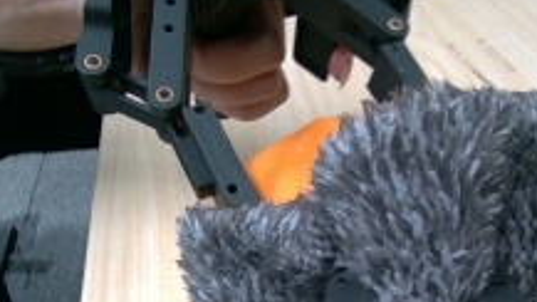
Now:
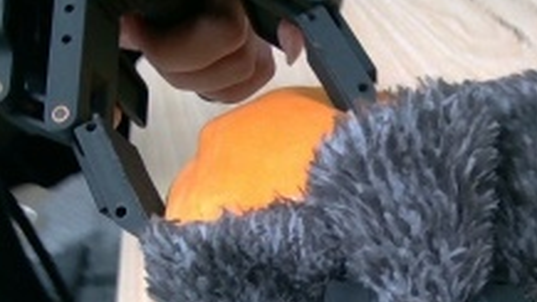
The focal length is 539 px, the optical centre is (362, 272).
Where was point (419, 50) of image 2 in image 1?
hidden
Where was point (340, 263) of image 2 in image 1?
moved
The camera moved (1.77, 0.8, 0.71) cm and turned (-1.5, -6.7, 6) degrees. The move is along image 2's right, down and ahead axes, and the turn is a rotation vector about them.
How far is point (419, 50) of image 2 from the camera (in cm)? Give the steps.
Same point in image 1: hidden, so can't triangulate
Depth by eye ≈ 35.7 cm
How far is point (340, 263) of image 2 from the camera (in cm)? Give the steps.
Same point in image 1: it moved, so can't triangulate
Depth by eye ≈ 8.9 cm
